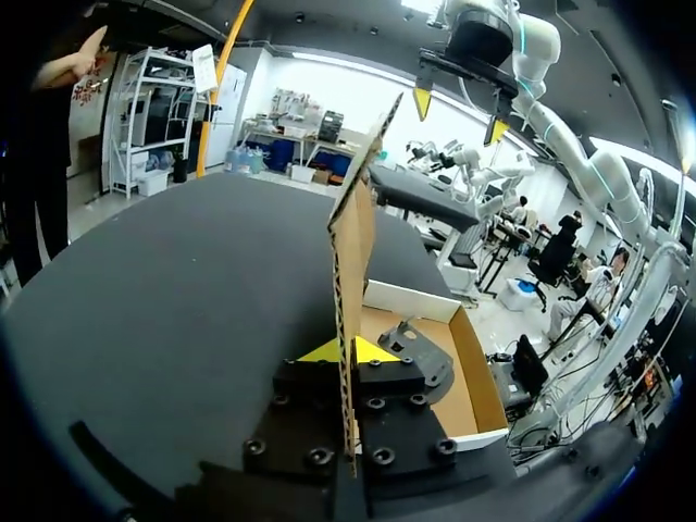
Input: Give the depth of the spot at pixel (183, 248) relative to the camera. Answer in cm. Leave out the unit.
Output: 27.6
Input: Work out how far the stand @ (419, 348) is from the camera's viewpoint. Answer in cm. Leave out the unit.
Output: 21.5
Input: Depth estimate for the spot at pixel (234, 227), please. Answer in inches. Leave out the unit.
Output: 14.6
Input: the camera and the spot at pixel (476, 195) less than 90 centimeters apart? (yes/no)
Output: No.
